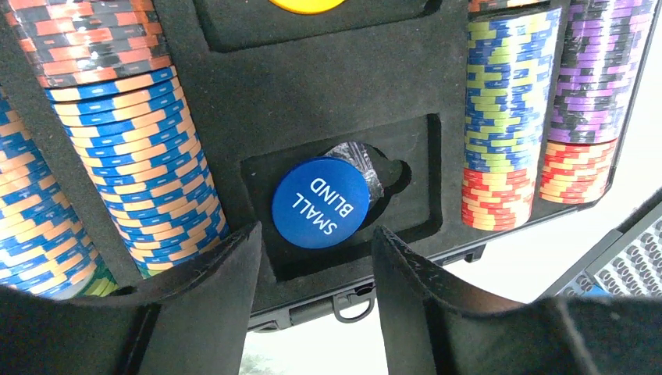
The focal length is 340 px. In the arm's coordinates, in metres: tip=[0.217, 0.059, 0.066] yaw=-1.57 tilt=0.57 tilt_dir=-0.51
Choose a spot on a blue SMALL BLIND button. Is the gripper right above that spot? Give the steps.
Blue SMALL BLIND button: pixel (321, 201)
Spot straight below the gripper: (308, 214)
Error right in the image: about 0.006 m
Error up in the image: about 0.006 m
Image right, in the arm's axes = (cos(yaw), sin(yaw)) = (cos(-1.57), sin(-1.57)) = (0.001, -1.000)
Image up, in the arm's axes = (-sin(yaw), cos(yaw)) = (1.000, 0.001)
Move = error right * image right + error up * image up = 0.006 * (0.001, -1.000) + 0.006 * (1.000, 0.001) = (0.006, -0.006) m
Goal = tip + move = (0.217, 0.059) + (0.006, -0.006) = (0.223, 0.053) m
Distance to move = sqrt(0.006^2 + (-0.006)^2) = 0.008 m
Lined up (within 0.02 m)? 0.008 < 0.02, so yes
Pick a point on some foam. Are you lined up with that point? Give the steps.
Foam: pixel (311, 94)
Spot straight below the gripper: (308, 214)
Error right in the image: about 0.000 m
Error up in the image: about 0.057 m
Image right, in the arm's axes = (cos(yaw), sin(yaw)) = (cos(-1.57), sin(-1.57)) = (0.001, -1.000)
Image up, in the arm's axes = (-sin(yaw), cos(yaw)) = (1.000, 0.001)
Move = error right * image right + error up * image up = 0.000 * (0.001, -1.000) + 0.057 * (1.000, 0.001) = (0.057, 0.000) m
Goal = tip + move = (0.217, 0.059) + (0.057, 0.000) = (0.274, 0.059) m
Distance to move = sqrt(0.057^2 + 0.000^2) = 0.057 m
Lined up (within 0.02 m)? 0.057 >= 0.02, so no
